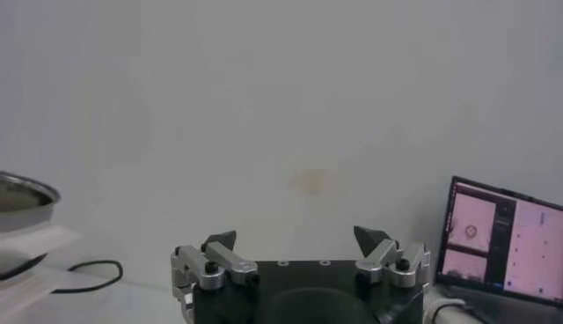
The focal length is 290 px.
Q1. Find the depth of the point at column 371, row 195.
A: 269 centimeters
B: 73 centimeters
C: 515 centimeters
D: 140 centimeters
A1. B

Q2. What is the depth value of the point at column 433, row 108?
A: 76 centimeters
B: 154 centimeters
A2. A

Q3. Tell me the distance between the point at column 269, row 159 and the point at column 371, row 195.
A: 47 centimeters
B: 27 centimeters
A3. B

Q4. The point at column 543, row 99 vs the point at column 202, row 120: is the first one nearer the camera?
A: No
B: Yes
A4. A

Q5. How far is the point at column 361, row 67 from me, looking through this camera?
A: 215 centimeters
B: 42 centimeters
C: 125 centimeters
D: 73 centimeters
A5. D

Q6. Say the depth of the point at column 276, row 94.
A: 11 centimeters
B: 70 centimeters
C: 38 centimeters
D: 21 centimeters
A6. B

Q7. Depth of the point at column 269, row 159 from the viewer?
A: 218 centimeters
B: 102 centimeters
C: 70 centimeters
D: 149 centimeters
A7. C

